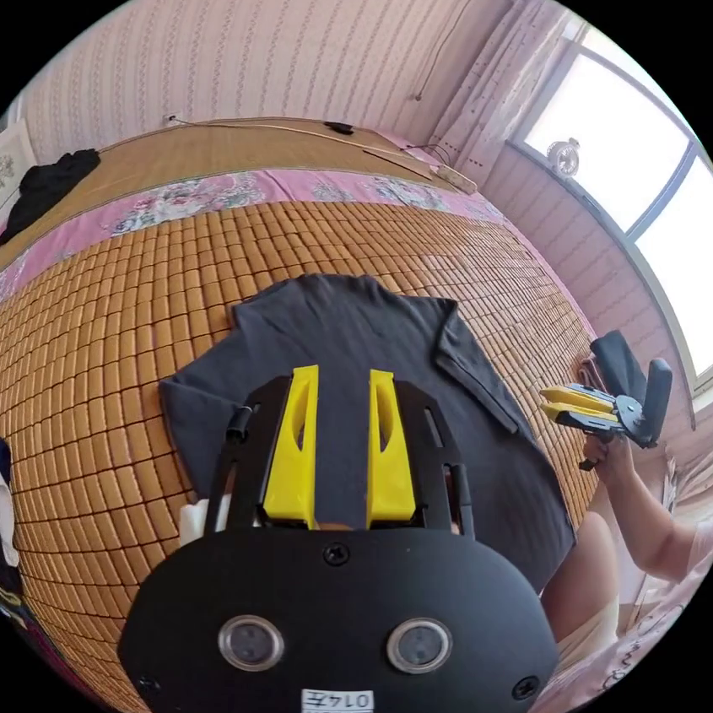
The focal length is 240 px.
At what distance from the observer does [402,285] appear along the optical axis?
1.431 ft

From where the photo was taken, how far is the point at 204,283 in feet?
1.020

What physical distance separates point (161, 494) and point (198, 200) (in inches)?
22.55

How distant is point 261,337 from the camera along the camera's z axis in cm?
29.6

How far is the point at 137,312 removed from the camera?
0.252 m

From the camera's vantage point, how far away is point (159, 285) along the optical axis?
0.283m

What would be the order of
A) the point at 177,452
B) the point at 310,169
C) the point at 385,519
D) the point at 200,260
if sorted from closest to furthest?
the point at 385,519 < the point at 177,452 < the point at 200,260 < the point at 310,169

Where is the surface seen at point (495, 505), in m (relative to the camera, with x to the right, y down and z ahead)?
(0.212, 0.218, 0.278)

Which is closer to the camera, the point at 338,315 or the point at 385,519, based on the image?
the point at 385,519

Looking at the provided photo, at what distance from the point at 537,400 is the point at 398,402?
503 mm

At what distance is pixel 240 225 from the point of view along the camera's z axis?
0.390 m

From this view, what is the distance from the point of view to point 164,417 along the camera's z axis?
0.214 m

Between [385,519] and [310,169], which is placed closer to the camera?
[385,519]

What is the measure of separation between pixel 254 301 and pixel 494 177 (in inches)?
76.20

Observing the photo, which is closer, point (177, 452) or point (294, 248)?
point (177, 452)

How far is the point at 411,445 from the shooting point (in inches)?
3.12

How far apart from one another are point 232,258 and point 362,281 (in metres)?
0.225

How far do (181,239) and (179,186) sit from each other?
0.254 meters

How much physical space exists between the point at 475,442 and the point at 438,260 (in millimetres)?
414

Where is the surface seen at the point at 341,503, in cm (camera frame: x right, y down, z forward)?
(-1.6, 16.6, 23.8)

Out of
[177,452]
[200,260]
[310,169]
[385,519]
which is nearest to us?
[385,519]

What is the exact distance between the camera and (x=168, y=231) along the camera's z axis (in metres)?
0.334

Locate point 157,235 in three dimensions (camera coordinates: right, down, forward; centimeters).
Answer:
(-37.8, -23.9, 32.2)
